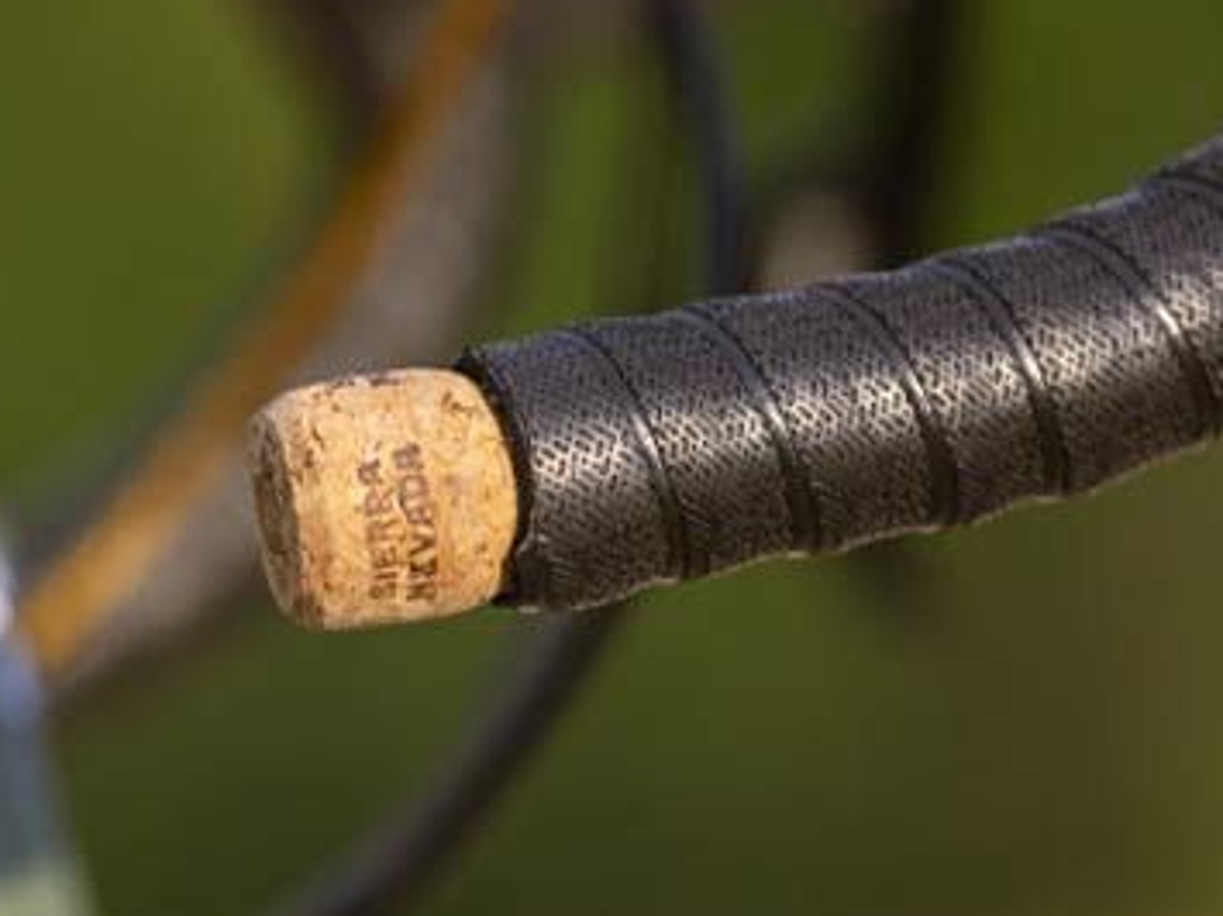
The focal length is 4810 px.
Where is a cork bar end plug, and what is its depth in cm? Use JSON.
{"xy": [384, 501], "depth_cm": 50.1}
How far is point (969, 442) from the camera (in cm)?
51.3
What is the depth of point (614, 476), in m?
0.500
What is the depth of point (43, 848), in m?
0.738
